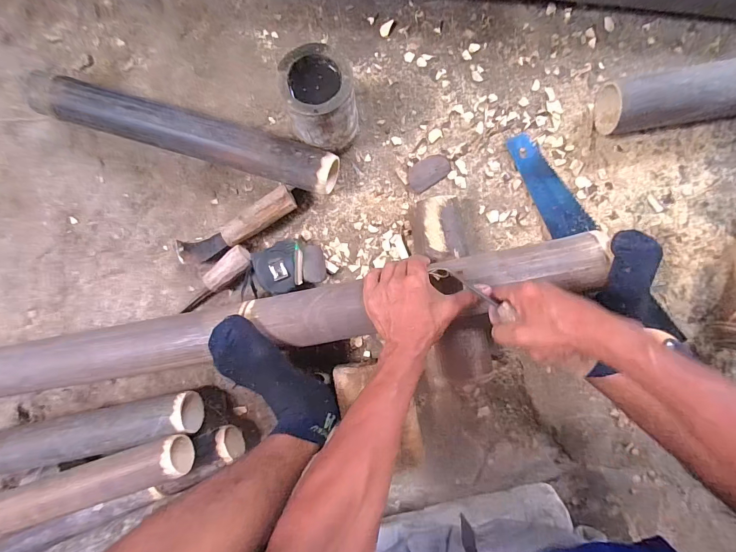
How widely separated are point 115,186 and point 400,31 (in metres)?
0.541

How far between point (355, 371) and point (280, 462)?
0.175m

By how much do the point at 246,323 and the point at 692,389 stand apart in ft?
1.535

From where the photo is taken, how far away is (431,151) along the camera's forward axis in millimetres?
589

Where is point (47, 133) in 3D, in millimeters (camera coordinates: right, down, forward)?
(-550, -244, 620)

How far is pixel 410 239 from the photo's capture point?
1.933 feet

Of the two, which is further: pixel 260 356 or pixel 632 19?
pixel 632 19

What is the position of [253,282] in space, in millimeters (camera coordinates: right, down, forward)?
(-184, 10, 583)

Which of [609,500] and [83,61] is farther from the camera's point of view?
[83,61]

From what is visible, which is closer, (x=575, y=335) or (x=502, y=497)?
(x=575, y=335)

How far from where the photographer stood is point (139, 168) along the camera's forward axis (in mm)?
613

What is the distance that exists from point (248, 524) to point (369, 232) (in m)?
0.414

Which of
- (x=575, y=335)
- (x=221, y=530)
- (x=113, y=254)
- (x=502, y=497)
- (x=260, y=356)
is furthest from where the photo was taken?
(x=113, y=254)

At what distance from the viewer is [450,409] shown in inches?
23.26

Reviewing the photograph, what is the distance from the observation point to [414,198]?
1.932 feet

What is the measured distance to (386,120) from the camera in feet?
1.937

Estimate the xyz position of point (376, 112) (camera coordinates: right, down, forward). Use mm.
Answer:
(14, -267, 591)

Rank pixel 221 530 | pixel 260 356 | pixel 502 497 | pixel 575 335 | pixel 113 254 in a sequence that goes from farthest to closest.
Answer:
1. pixel 113 254
2. pixel 502 497
3. pixel 260 356
4. pixel 575 335
5. pixel 221 530

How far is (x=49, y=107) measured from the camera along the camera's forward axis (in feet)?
1.847

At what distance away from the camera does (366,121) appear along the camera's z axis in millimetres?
592

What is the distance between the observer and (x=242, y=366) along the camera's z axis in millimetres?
490

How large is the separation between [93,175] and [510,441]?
2.731 feet

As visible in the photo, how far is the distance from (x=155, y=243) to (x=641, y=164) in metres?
0.796
